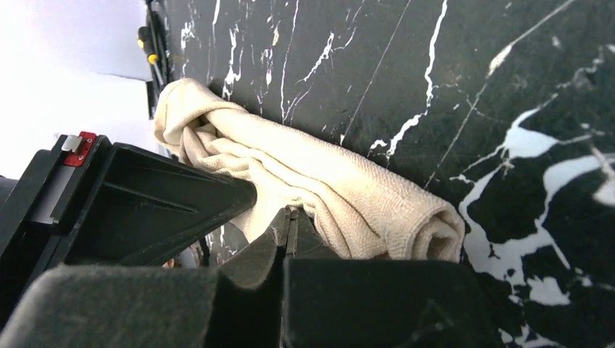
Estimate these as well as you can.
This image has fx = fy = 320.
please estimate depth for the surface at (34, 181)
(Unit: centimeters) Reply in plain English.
Seen from the camera, the surface at (34, 181) lies at a depth of 13.7 cm.

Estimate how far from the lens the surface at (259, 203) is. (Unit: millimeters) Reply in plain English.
In camera coordinates, the surface at (259, 203) has a depth of 176 mm.

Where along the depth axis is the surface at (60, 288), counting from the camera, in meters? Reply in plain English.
The estimated depth of the surface at (60, 288) from the camera is 0.032 m.

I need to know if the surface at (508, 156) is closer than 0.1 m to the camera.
yes

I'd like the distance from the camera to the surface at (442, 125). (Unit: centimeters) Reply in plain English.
Measured from the camera, the surface at (442, 125) is 8.5 cm away.

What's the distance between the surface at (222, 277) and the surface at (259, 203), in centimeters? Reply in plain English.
As the crow flies, the surface at (222, 277) to the surface at (259, 203) is 14.0 cm.

